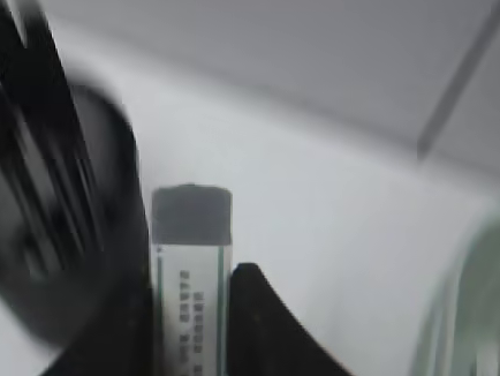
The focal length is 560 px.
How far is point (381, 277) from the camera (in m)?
0.28
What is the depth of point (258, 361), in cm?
8.4
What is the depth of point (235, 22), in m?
0.32
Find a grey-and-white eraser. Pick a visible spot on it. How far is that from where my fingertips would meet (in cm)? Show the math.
Where the fingertips would meet: at (192, 312), depth ≈ 12.1 cm
Grey-and-white eraser: at (191, 317), depth ≈ 10.6 cm
Forward = object depth − fingertip depth = 10.6 − 12.1 = -1.5 cm
Right of the fingertips ≈ 0.0 cm
Down from the fingertips ≈ -0.2 cm
Total distance = √(forward² + right² + down²) = √((-1.5)² + 0.0² + (-0.2)²) = 1.5 cm
